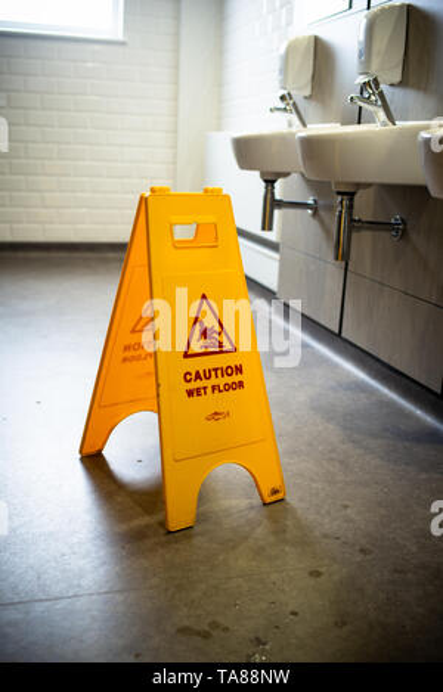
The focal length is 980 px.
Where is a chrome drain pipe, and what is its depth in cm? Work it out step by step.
Location: (358, 226)
Edge pixels: (335, 226), (405, 225)
Size in pixels = √((405 − 335)² + (226 − 225)²) = 70 px
True size ≈ 22.0 cm
Distance from the camera = focal length × true size ÷ size in pixels = 980 × 22.0 ÷ 70 = 308.0 cm
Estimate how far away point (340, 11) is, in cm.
352.6
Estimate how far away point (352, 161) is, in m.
2.668
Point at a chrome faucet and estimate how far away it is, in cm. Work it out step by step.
Location: (374, 101)
Edge pixels: (359, 77), (390, 124)
Size in pixels = √((390 − 359)² + (124 − 77)²) = 56 px
True size ≈ 16.8 cm
Distance from the camera = focal length × true size ÷ size in pixels = 980 × 16.8 ÷ 56 = 294.0 cm
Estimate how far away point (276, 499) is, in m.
2.465
